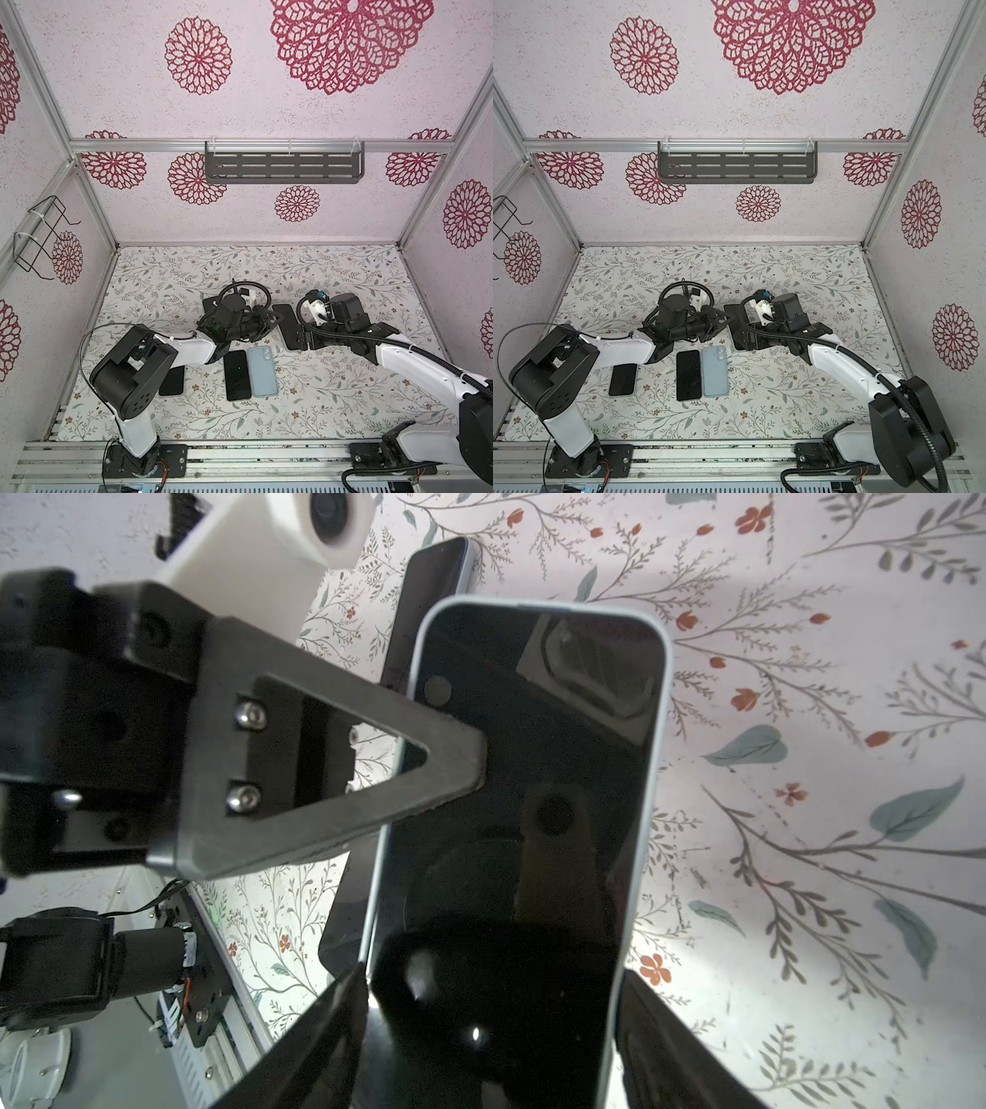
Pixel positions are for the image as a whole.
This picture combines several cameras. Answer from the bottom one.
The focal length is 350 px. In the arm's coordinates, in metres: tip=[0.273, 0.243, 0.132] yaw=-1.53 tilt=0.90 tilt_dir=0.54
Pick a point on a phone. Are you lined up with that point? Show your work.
Phone: at (533, 812)
Spot straight below the gripper: (487, 988)
Error right in the picture ≈ 0.019 m
Error up in the picture ≈ 0.042 m
Picture right, in the arm's axes = (cos(yaw), sin(yaw)) = (cos(-1.53), sin(-1.53)) = (0.041, -0.999)
Picture up, in the arm's axes = (-sin(yaw), cos(yaw)) = (0.999, 0.041)
Move = error right × picture right + error up × picture up = 0.019 × (0.041, -0.999) + 0.042 × (0.999, 0.041) = (0.043, -0.017) m
Goal = tip + move = (0.273, 0.243) + (0.043, -0.017) = (0.316, 0.226) m
Length of the move = √(0.043² + (-0.017)²) = 0.046 m
Lined up (within 0.02 m)? 0.046 ≥ 0.02, so no
